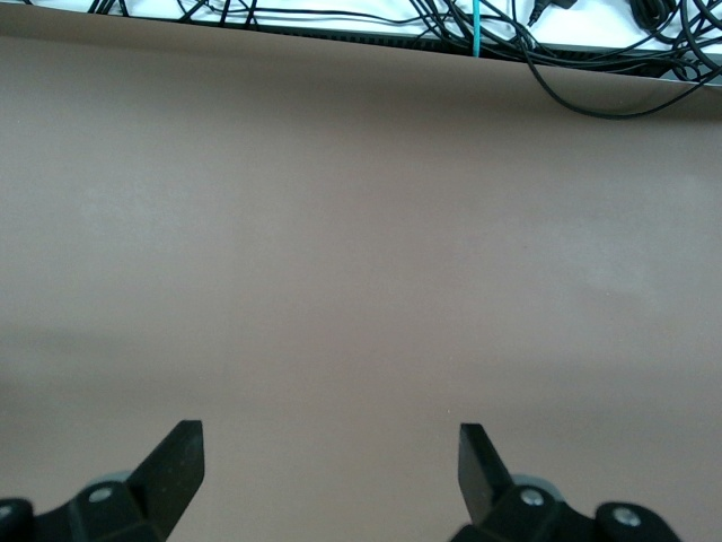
Input: Distance from the surface at x=571, y=451 to the surface at x=438, y=197?
A) 236 mm
B) 383 mm
C) 1007 mm
D) 621 mm
Output: B)
Input: Give me the range from the camera to the surface at x=438, y=197.
A) 576 mm
B) 300 mm
C) 156 mm
Output: A)
Input: What's the camera's distance to the surface at x=349, y=507?
A) 572 mm
B) 277 mm
Output: A)
Input: Where along the depth axis is the surface at x=222, y=20, counting from the camera?
A) 1200 mm
B) 569 mm
C) 2529 mm
Output: B)
Input: Need depth of the surface at x=419, y=303 from the camera.
A) 575 mm
B) 1139 mm
Output: A)
Input: How much distance separates the camera from the surface at x=571, y=451?
A) 348 mm
B) 579 mm
Output: B)
Input: Depth to the surface at x=568, y=265, please.
A) 812 mm
B) 579 mm
Output: B)
Input: How far off is the surface at x=402, y=477 from whoever took this picture?
A) 574 mm
B) 380 mm
C) 866 mm
Output: A)
